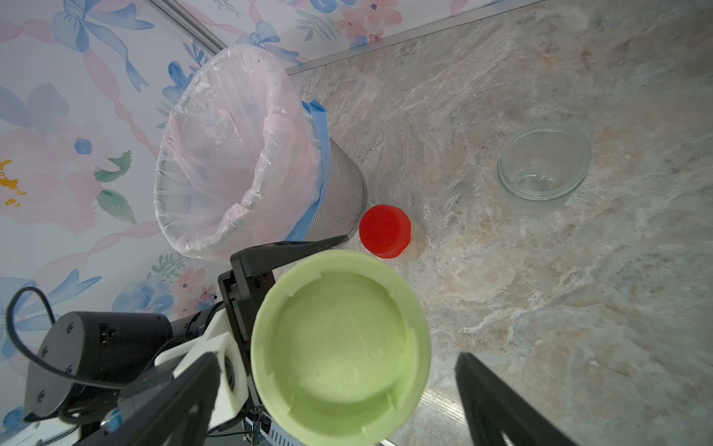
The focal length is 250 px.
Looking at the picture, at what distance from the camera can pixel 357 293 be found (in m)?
0.111

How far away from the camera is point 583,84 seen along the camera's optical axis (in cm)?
36.3

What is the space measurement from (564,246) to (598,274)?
45mm

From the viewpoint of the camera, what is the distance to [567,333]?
1.067 ft

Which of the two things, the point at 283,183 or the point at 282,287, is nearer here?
the point at 282,287

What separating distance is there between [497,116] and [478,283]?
0.259 meters

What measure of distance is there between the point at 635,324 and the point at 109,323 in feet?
1.738

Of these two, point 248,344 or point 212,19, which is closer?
point 248,344

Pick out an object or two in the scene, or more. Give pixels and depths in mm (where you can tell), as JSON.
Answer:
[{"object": "pale green round screw lid", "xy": [342, 347], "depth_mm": 110}, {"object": "red-lidded jar", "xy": [384, 230], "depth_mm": 345}, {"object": "bag-lined grey mesh bin", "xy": [335, 200]}]

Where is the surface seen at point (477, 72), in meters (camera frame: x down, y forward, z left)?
(-0.251, 0.446, -0.244)

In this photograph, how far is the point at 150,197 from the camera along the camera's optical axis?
61.5cm

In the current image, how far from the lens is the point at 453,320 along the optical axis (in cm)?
39.5

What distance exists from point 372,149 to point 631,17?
0.404 meters

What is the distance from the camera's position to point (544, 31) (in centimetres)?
40.2

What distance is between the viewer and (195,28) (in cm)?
66.0

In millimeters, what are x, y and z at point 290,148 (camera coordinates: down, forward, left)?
(-76, 272, 54)

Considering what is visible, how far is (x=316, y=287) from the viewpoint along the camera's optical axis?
0.365 ft

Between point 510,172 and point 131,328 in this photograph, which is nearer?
point 131,328
